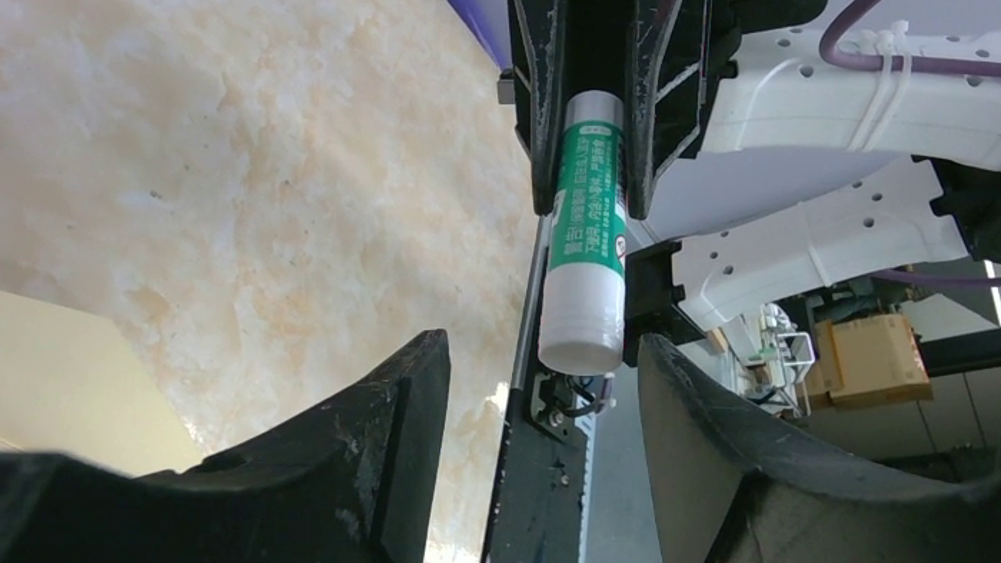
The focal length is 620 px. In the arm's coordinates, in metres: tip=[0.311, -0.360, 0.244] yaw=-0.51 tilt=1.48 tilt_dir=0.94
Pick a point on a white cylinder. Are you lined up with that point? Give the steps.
White cylinder: at (581, 335)
Going straight down, the gripper lands at: (539, 350)
Offset right in the image: about -0.004 m
Offset up in the image: about -0.001 m
Image right, in the arm's axes = (cos(yaw), sin(yaw)) = (cos(-0.51), sin(-0.51)) = (0.873, -0.488)
Image up, in the arm's axes = (-sin(yaw), cos(yaw)) = (0.488, 0.873)
Move = offset right * image right + offset up * image up = -0.004 * (0.873, -0.488) + (-0.001) * (0.488, 0.873) = (-0.004, 0.001) m
New position = tip + move = (0.311, -0.360) + (-0.004, 0.001) = (0.307, -0.359) m
Distance to move = sqrt((-0.004)^2 + 0.001^2) = 0.004 m
Lined up (within 0.02 m)? 0.004 < 0.02, so yes
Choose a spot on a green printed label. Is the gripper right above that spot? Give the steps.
Green printed label: at (589, 206)
Going straight down, the gripper lands at: (539, 350)
Offset right in the image: about -0.003 m
Offset up in the image: about 0.034 m
Image right, in the arm's axes = (cos(yaw), sin(yaw)) = (cos(-0.51), sin(-0.51)) = (0.873, -0.488)
Image up, in the arm's axes = (-sin(yaw), cos(yaw)) = (0.488, 0.873)
Move = offset right * image right + offset up * image up = -0.003 * (0.873, -0.488) + 0.034 * (0.488, 0.873) = (0.014, 0.031) m
New position = tip + move = (0.311, -0.360) + (0.014, 0.031) = (0.325, -0.329) m
Distance to move = sqrt(0.014^2 + 0.031^2) = 0.034 m
Lined up (within 0.02 m)? 0.034 >= 0.02, so no
